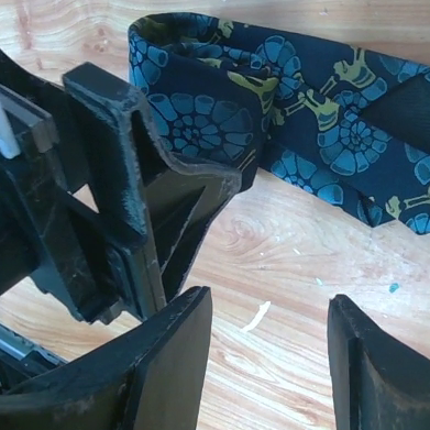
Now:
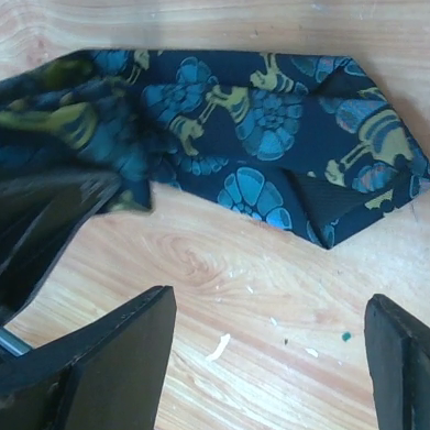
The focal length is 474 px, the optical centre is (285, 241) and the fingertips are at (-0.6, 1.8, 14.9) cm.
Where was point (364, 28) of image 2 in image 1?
[428, 2]
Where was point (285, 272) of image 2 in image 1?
[336, 230]
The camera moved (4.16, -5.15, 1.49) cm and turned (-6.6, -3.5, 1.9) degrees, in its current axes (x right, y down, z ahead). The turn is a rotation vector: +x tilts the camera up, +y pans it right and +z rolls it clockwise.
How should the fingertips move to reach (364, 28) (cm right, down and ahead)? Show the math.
Match in image 1: (428, 2)
Lens distortion: small
Corrected for the turn = (428, 2) rotated by (6.6, 3.5, -1.9) degrees = (462, -83)
Disparity in y = -83 − 28 = -111 px
Pixels from centre = -83 − 241 = -324 px
Depth = (focal length × move down − pixels from centre × move ahead) / disparity = (474 × (-5.15) − (-324) × 1.49) / (-111) = (-2441.1 − (-482.76)) / (-111) = -1958.34 / (-111) = 17.6 cm
Right of the camera = (x − centre x) × depth / focal length = (364 − 285) × 17.6 / 474 = 2.9 cm
Down from the camera = (y − centre y) × depth / focal length = (28 − 241) × 17.6 / 474 = -7.9 cm
From the fingertips = (right, down, depth) − fingertips = (2.9, -7.9, 17.6) − (-0.6, 1.8, 14.9) = (3.5, -9.7, 2.7) cm
Would closing now pinch that exact spot? no
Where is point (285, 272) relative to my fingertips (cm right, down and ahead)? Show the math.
Match in image 1: (336, 230)
Lens distortion: small
Corrected for the turn = (336, 230) rotated by (6.6, 3.5, -1.9) degrees = (365, 172)
Disparity in y = 172 − 272 = -100 px
Pixels from centre = 172 − 241 = -69 px
Depth = (focal length × move down − pixels from centre × move ahead) / disparity = (474 × (-5.15) − (-69) × 1.49) / (-100) = (-2441.1 − (-102.81)) / (-100) = -2338.29 / (-100) = 23.4 cm
Right of the camera = (x − centre x) × depth / focal length = (285 − 285) × 23.4 / 474 = 0.0 cm
Down from the camera = (y − centre y) × depth / focal length = (272 − 241) × 23.4 / 474 = 1.5 cm
From the fingertips = (right, down, depth) − fingertips = (0.0, 1.5, 23.4) − (-0.6, 1.8, 14.9) = (0.6, -0.3, 8.5) cm
Would closing now pinch that exact spot? no
